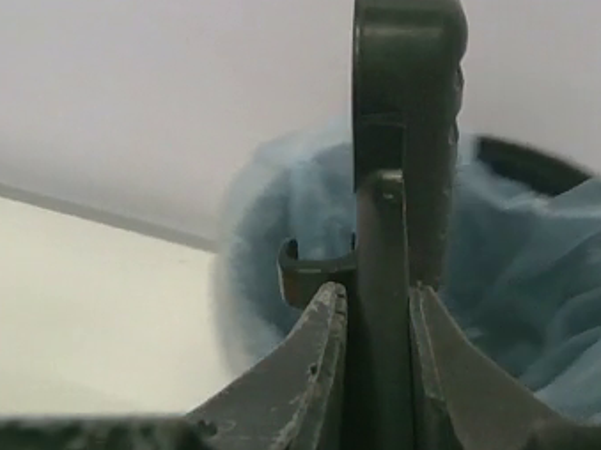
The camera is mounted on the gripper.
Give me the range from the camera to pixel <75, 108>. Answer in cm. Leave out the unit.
75.4
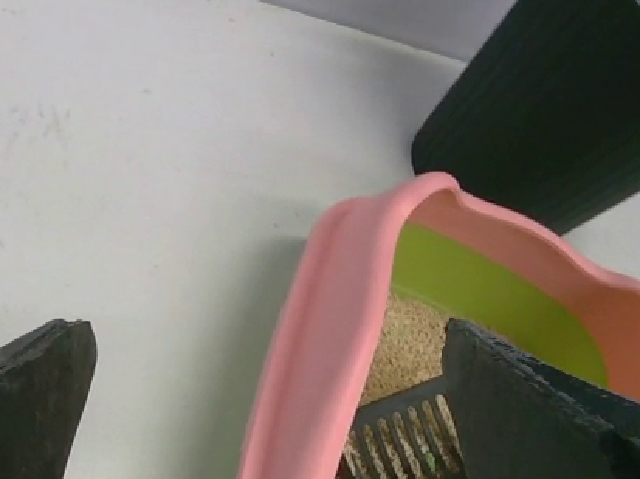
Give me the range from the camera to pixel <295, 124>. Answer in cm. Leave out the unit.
60.2
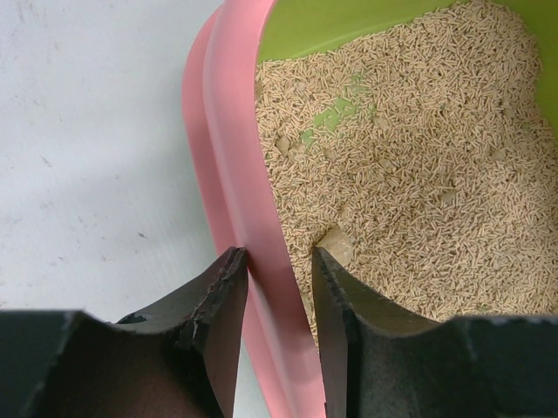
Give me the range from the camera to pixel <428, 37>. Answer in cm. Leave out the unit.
25.2
